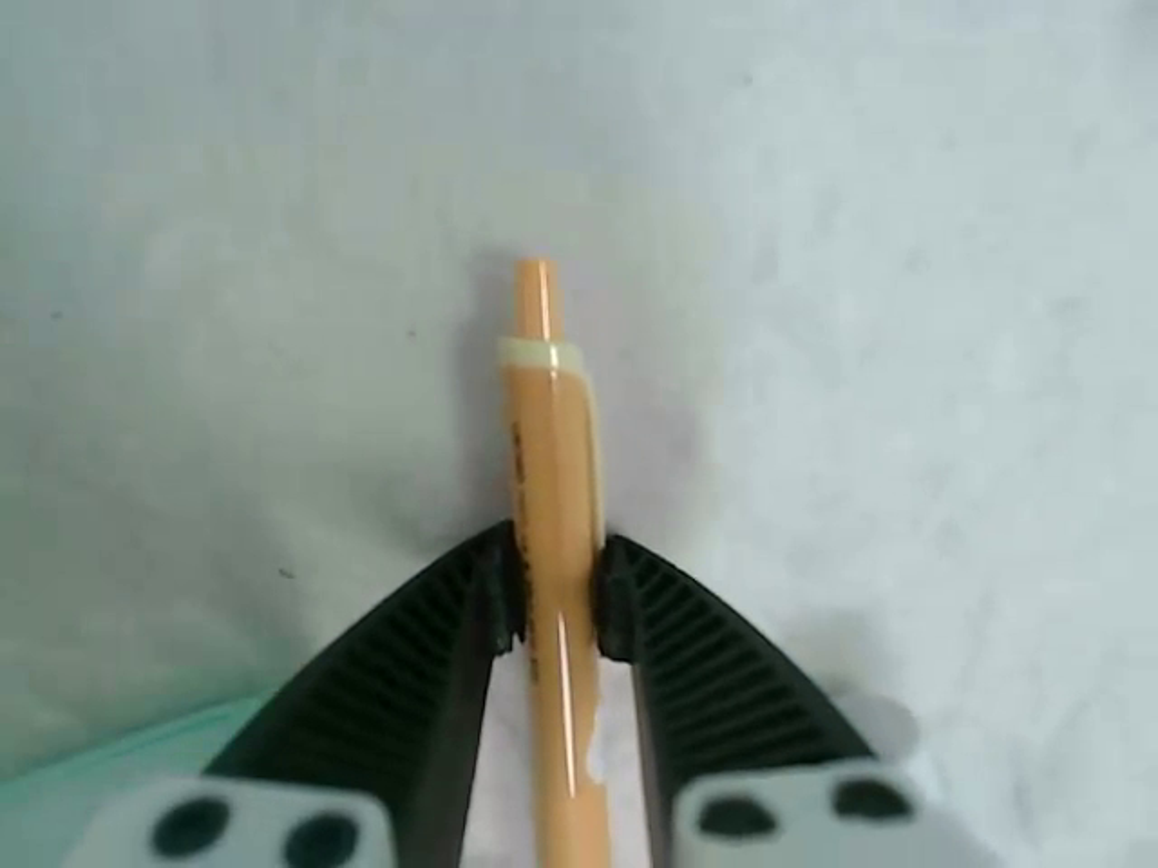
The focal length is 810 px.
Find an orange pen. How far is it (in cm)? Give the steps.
Position in the image: (552, 471)
Opposite edges: (523, 566), (598, 561)
Apparent size = sqrt((598 - 523)**2 + (566 - 561)**2) = 75 px
Real size ~ 1.2 cm
Distance from the camera = focal length * real size / apparent size = 810 * 1.2 / 75 = 13.0 cm
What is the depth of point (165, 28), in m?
0.124
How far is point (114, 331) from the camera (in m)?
0.135
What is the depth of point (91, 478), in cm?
14.2
